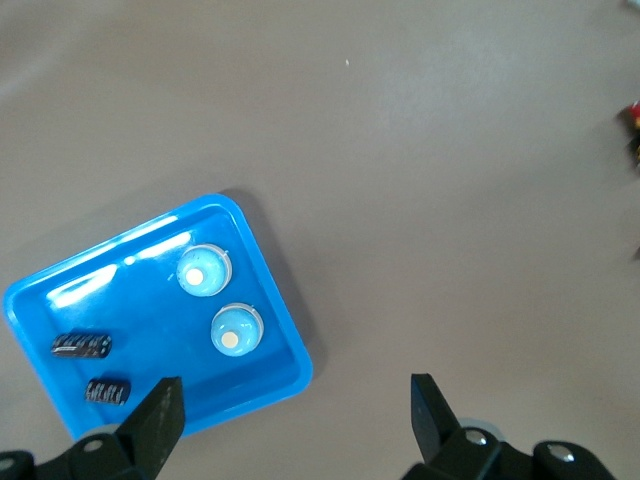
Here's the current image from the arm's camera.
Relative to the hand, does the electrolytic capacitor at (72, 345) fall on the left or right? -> Confirmed: left.
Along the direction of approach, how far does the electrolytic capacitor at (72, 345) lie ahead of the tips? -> Roughly 0.304 m ahead of the tips.
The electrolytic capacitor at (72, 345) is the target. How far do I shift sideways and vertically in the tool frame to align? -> It's 0.296 m left and 0.105 m down.
